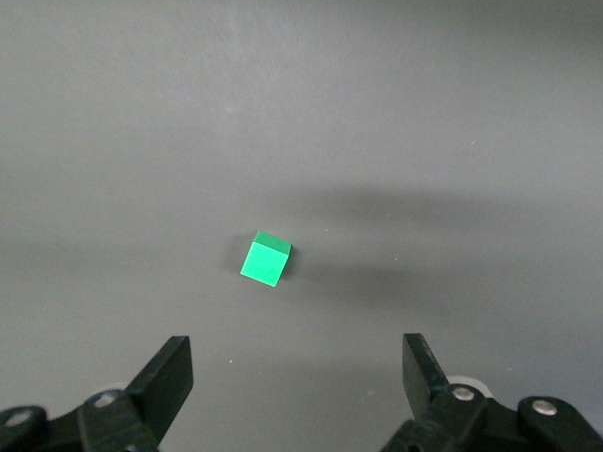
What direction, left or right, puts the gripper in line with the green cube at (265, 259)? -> left
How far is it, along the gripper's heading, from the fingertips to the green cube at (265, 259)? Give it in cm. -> 19.4
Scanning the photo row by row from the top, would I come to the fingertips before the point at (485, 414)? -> yes
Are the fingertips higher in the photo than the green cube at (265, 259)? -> no
